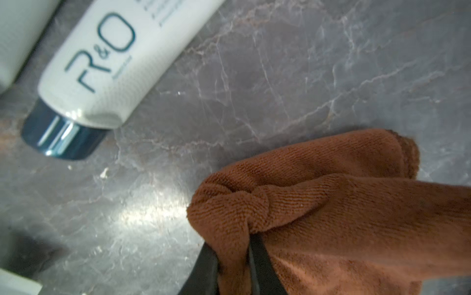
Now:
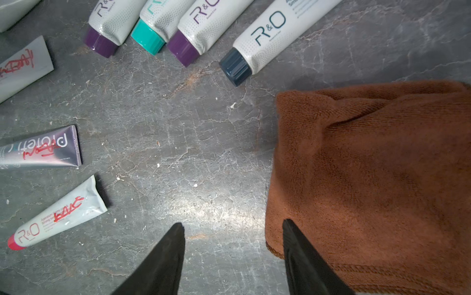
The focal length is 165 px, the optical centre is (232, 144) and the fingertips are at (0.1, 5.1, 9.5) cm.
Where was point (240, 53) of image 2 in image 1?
[54, 111]
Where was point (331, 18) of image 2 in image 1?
[229, 15]
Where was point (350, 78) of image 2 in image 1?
[268, 109]
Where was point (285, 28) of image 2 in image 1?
[140, 50]
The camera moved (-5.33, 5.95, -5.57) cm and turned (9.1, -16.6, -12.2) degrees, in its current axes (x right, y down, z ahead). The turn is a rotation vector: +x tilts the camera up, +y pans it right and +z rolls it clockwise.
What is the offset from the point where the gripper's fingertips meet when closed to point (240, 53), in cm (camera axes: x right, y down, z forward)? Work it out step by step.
In image 1: (54, 111)
Lens distortion: small
Corrected for the turn = (54, 111) rotated by (-9.1, 16.6, 12.2) degrees = (143, 118)
Parallax in x = 143 - 240 = -97 px
Pixels from centre = 143 - 232 = -89 px
Depth = (focal length * move right - pixels from centre * move ahead) / parallax = (165 * (-5.33) - (-89) * (-5.57)) / (-97) = (-879.45 - 495.73) / (-97) = -1375.18 / (-97) = 14.2 cm
Right of the camera: about 0.7 cm
Down from the camera: about -7.3 cm
Offset = (right, down, depth) - fingertips = (0.7, -7.3, 14.2) - (0.1, 5.1, 9.5) = (0.6, -12.4, 4.7) cm
Would closing now pinch that exact spot? no
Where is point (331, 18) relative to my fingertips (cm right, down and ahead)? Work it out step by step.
In image 1: (229, 15)
Lens distortion: small, but non-square pixels can throw off triangulation
Estimated depth: about 15.1 cm
Right of the camera: about 9.2 cm
Down from the camera: about -10.7 cm
Offset = (right, down, depth) - fingertips = (9.2, -10.7, 15.1) - (0.1, 5.1, 9.5) = (9.1, -15.8, 5.6) cm
Would closing now pinch that exact spot? no
